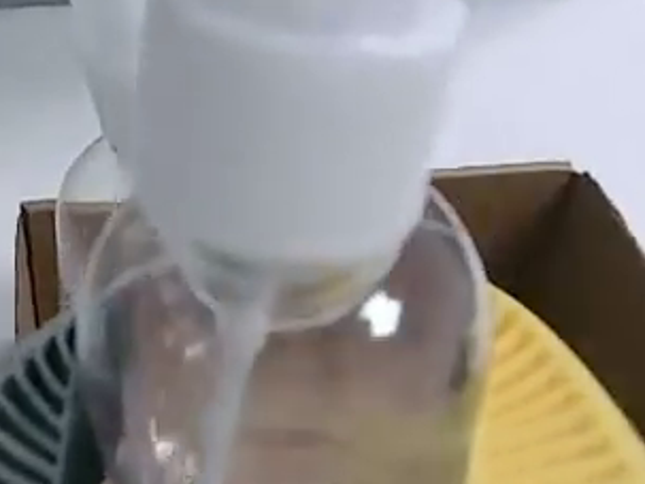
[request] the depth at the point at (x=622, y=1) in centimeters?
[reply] 53.2 centimeters
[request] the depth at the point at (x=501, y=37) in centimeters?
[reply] 48.7 centimeters
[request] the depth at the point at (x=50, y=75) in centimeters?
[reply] 42.1 centimeters
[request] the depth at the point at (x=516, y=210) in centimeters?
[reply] 30.3 centimeters
